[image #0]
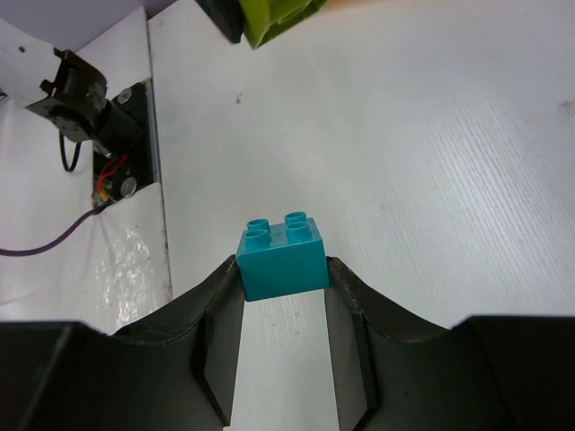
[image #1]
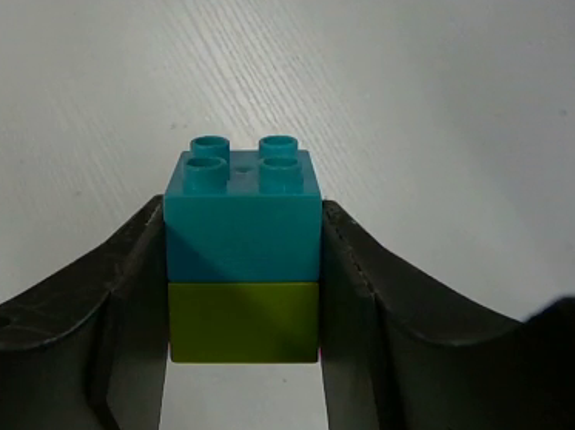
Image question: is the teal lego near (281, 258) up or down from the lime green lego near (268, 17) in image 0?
down
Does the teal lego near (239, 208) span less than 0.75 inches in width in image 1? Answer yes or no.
no
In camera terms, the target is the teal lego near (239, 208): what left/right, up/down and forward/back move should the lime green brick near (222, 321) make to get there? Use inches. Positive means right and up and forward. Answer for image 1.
(+0.1, +1.0, -0.2)
